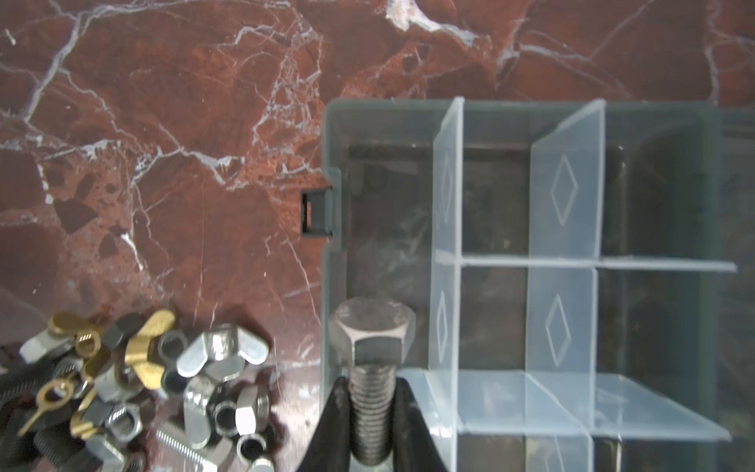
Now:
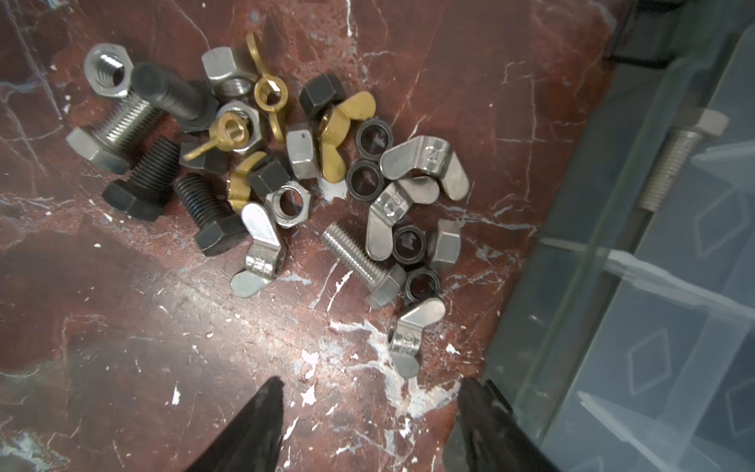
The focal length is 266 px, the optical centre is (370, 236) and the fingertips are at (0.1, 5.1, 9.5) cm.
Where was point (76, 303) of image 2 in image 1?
out of view
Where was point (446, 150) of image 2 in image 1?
[229, 335]
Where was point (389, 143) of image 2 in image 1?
[184, 346]
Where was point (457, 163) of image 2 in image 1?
[246, 336]
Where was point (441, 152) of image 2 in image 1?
[225, 338]
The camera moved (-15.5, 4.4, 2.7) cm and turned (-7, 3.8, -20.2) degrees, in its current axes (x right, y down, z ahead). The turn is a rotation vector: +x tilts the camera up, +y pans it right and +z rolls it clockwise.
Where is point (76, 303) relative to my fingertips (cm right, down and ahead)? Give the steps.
Same point in image 1: out of view, so can't triangulate
Depth ≈ 15.8 cm
Right of the camera ≈ -17.5 cm
Down from the camera ≈ 3.7 cm
Offset = (right, down, depth) - fingertips = (-17.5, 3.7, 15.8) - (0.1, 5.1, 9.5) = (-17.6, -1.4, 6.3) cm
Would the fingertips close on that exact spot? no
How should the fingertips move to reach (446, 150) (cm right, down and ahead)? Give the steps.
Same point in image 1: (229, 335)
Lens distortion: small
Corrected for the turn = (229, 335) rotated by (7, -3.8, 20.2) degrees = (189, 246)
Disparity in x = 189 - 446 = -257 px
Pixels from centre = 189 - 370 = -181 px
Depth = (focal length · move right - pixels from centre · move ahead) / disparity = (266 · (-15.5) - (-181) · 2.7) / (-257) = (-4123 - (-488.7)) / (-257) = -3634.3 / (-257) = 14.1 cm
Right of the camera ≈ 4.0 cm
Down from the camera ≈ -4.3 cm
Offset = (right, down, depth) - fingertips = (4.0, -4.3, 14.1) - (0.1, 5.1, 9.5) = (3.9, -9.4, 4.6) cm
Would the fingertips close on that exact spot? no
